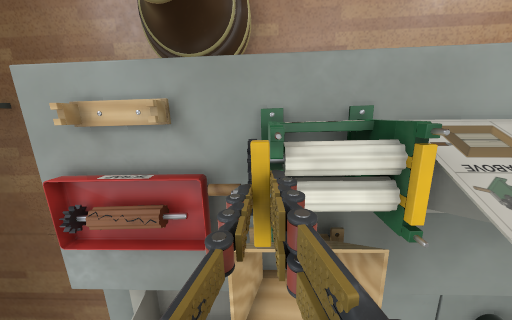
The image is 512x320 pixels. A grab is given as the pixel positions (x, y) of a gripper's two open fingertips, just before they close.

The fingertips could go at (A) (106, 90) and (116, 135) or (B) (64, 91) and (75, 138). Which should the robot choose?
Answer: A

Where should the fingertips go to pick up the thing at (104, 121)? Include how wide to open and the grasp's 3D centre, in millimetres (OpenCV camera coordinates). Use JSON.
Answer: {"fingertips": [[117, 94], [123, 131]], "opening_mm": 73, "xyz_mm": [-276, -95, 399]}

